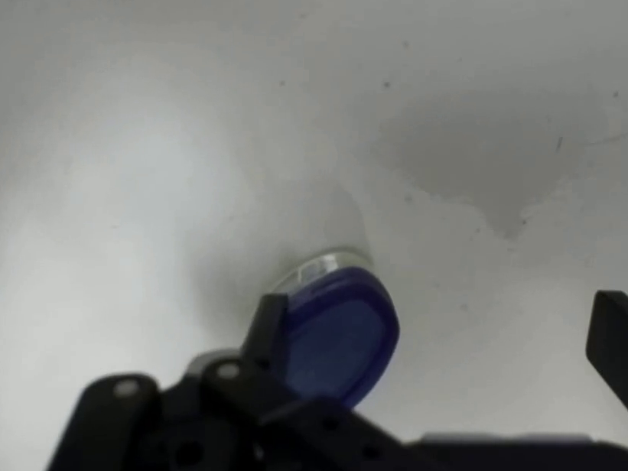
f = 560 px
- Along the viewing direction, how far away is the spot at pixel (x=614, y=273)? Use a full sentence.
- The range from the camera to the spot at pixel (x=614, y=273) is 20.8 centimetres.
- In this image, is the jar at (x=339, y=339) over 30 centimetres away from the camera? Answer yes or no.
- No.
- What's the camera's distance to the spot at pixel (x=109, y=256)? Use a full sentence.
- The distance from the camera to the spot at pixel (x=109, y=256) is 19.8 centimetres.
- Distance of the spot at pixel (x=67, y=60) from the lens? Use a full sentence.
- From where the picture was taken, the spot at pixel (x=67, y=60) is about 16.3 centimetres away.
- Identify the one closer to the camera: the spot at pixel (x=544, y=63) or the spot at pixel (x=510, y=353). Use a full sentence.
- Between the spot at pixel (x=510, y=353) and the spot at pixel (x=544, y=63), the nearer to the camera turns out to be the spot at pixel (x=544, y=63).
